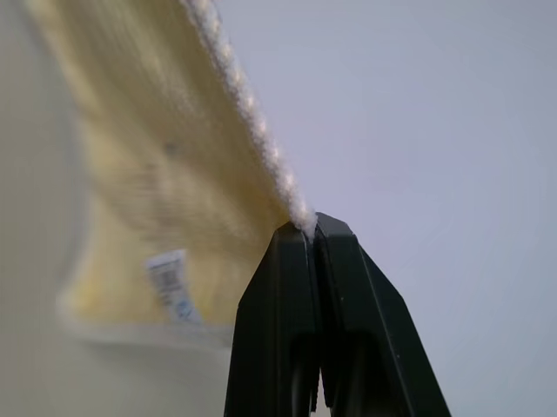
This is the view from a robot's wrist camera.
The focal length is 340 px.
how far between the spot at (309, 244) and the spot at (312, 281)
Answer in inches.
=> 0.5 inches
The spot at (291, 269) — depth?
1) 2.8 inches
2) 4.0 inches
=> 1
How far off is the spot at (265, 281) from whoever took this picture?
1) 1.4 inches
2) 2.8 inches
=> 2
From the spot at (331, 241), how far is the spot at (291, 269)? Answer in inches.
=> 0.4 inches
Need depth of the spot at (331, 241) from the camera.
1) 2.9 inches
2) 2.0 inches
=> 1
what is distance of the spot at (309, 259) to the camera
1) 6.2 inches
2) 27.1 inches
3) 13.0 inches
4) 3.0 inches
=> 4
